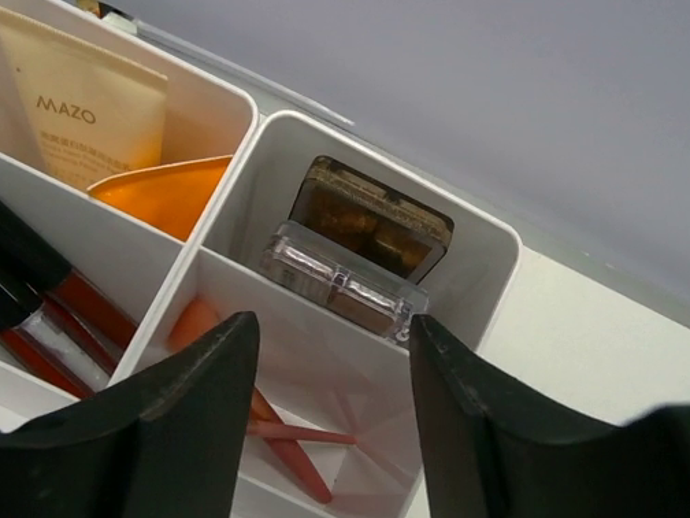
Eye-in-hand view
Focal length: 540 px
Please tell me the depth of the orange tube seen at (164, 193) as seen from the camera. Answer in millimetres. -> Roughly 176 millimetres.
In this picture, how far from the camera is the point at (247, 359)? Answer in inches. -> About 5.3 inches from the camera.
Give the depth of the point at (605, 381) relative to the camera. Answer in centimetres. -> The point at (605, 381) sits about 32.2 centimetres away.
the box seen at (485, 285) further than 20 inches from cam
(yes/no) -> no
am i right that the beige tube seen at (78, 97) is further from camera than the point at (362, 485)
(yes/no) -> no
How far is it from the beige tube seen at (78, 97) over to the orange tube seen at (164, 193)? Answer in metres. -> Somewhere around 0.038 metres.
